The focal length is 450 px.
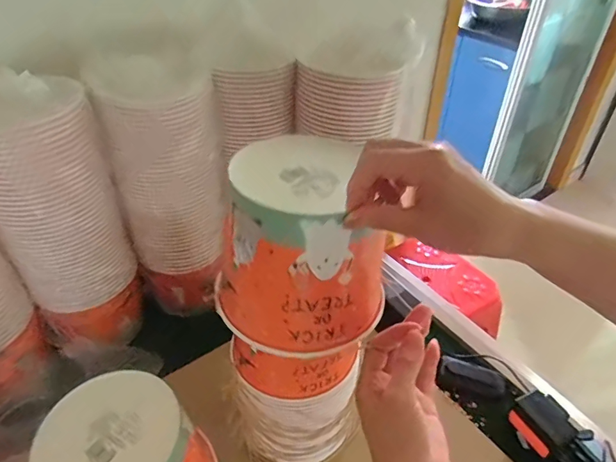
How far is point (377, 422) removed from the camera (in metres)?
0.324

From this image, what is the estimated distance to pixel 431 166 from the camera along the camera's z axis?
0.283 m

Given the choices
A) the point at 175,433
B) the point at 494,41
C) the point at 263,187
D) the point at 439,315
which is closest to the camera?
the point at 263,187

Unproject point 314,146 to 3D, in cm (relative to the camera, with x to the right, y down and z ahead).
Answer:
(0.6, -7.7, 40.9)

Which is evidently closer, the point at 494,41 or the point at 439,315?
the point at 439,315

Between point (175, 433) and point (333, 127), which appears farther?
point (333, 127)

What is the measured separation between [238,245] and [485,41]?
2.228 m

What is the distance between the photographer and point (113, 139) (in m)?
0.597

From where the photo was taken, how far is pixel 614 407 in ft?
4.830

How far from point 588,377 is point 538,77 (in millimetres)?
1252

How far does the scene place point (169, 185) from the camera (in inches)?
25.14

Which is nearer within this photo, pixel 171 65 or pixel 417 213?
pixel 417 213

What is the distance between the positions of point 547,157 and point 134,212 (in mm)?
2285

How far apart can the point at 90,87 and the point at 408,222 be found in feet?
1.600

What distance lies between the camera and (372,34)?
69.8 centimetres

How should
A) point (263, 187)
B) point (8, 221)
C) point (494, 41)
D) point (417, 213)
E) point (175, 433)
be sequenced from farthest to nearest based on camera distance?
1. point (494, 41)
2. point (8, 221)
3. point (175, 433)
4. point (263, 187)
5. point (417, 213)

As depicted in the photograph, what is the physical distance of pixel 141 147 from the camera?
0.604m

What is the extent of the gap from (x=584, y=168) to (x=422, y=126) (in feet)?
5.346

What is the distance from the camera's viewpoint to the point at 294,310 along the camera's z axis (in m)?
0.357

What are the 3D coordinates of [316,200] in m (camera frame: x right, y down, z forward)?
(0.007, -0.024, 0.348)

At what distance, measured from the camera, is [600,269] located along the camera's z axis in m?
0.308

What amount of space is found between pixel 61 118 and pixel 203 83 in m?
0.187

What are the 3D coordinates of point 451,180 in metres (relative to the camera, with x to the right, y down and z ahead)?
(0.090, -0.032, 0.282)
